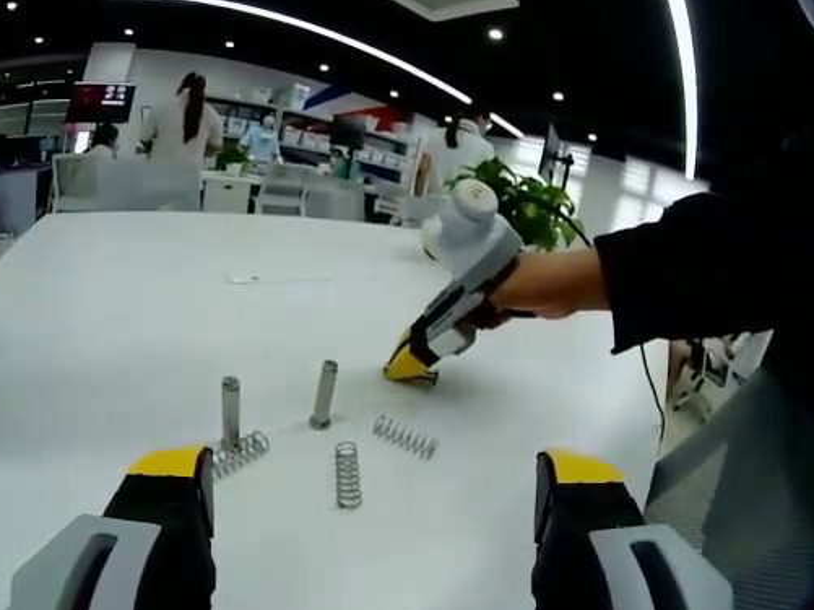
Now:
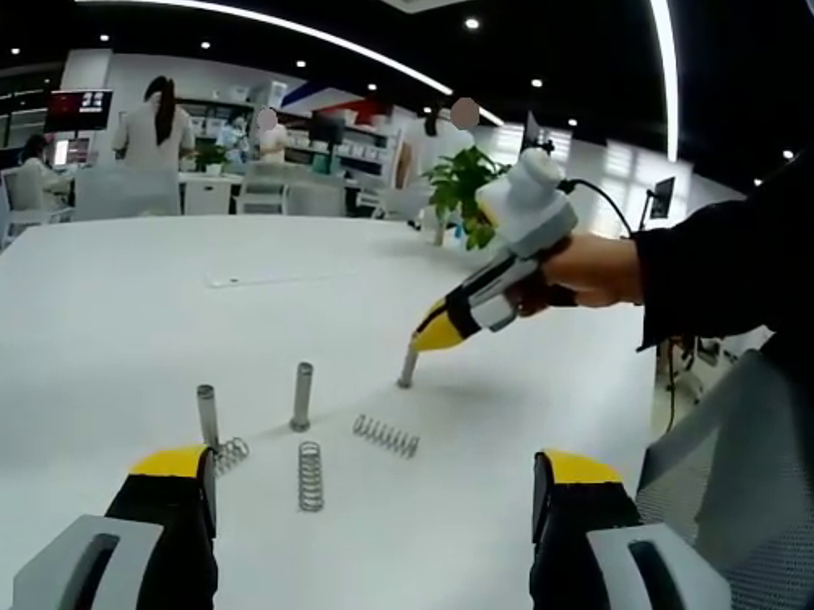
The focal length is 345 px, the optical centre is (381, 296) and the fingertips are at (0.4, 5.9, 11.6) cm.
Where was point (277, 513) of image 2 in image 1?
[292, 509]
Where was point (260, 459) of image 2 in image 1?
[279, 455]
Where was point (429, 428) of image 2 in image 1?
[446, 431]
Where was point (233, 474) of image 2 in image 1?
[251, 468]
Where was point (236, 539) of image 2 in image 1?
[250, 533]
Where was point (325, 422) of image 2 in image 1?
[346, 421]
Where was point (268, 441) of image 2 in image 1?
[288, 437]
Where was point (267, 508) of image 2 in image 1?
[283, 504]
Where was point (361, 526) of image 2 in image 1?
[377, 524]
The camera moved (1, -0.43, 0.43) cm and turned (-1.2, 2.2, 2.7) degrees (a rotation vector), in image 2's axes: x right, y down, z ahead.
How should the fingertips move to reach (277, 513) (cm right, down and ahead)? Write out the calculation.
Match in image 1: (292, 509)
Lens distortion: too large to triangulate
Estimated depth ≈ 17.6 cm
Right of the camera ≈ -6.5 cm
Down from the camera ≈ 13.4 cm
Offset = (right, down, depth) − fingertips = (-6.5, 13.4, 17.6) − (0.4, 5.9, 11.6) = (-6.9, 7.5, 6.0) cm
Between the fingers? no
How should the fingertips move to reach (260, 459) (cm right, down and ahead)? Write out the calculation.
Match in image 1: (279, 455)
Lens distortion: too large to triangulate
Estimated depth ≈ 21.4 cm
Right of the camera ≈ -8.5 cm
Down from the camera ≈ 11.5 cm
Offset = (right, down, depth) − fingertips = (-8.5, 11.5, 21.4) − (0.4, 5.9, 11.6) = (-8.9, 5.6, 9.8) cm
Between the fingers? no
